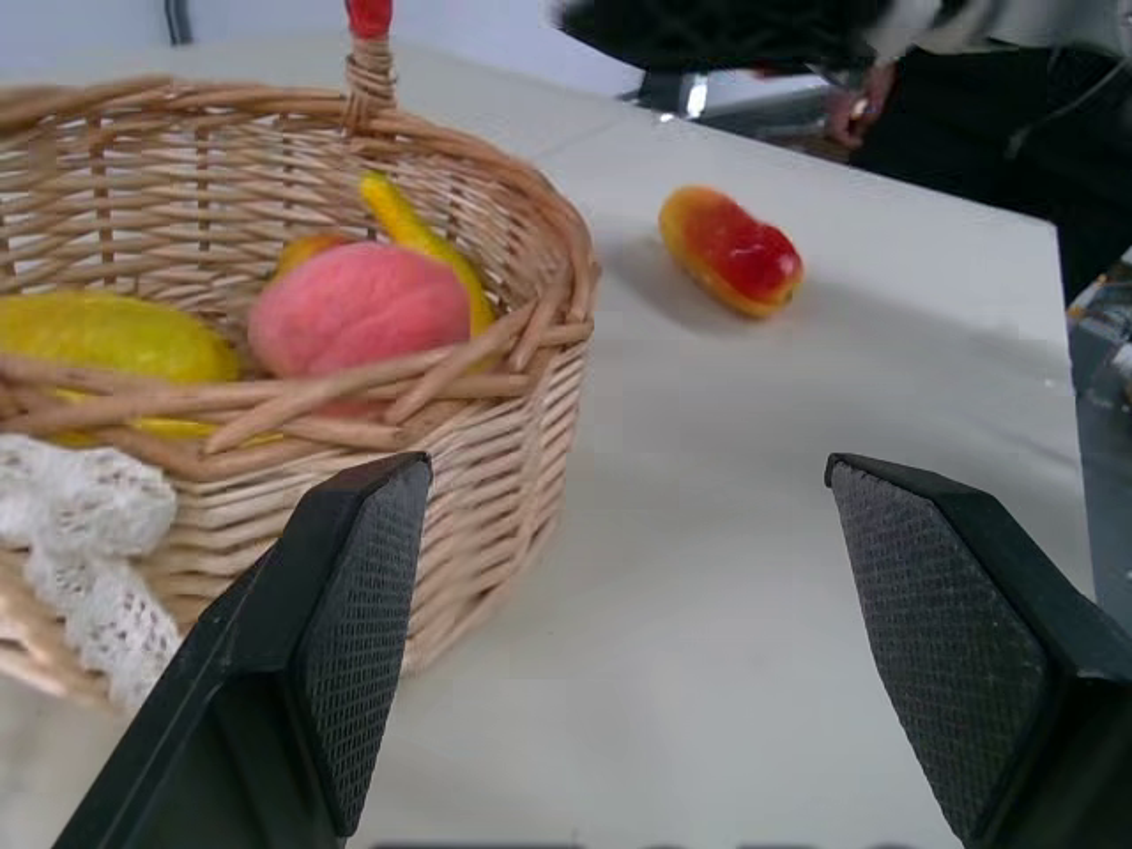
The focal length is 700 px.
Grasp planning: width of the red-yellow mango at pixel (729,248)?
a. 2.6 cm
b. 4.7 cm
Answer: b.
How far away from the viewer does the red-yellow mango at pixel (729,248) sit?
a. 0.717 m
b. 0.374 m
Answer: b.
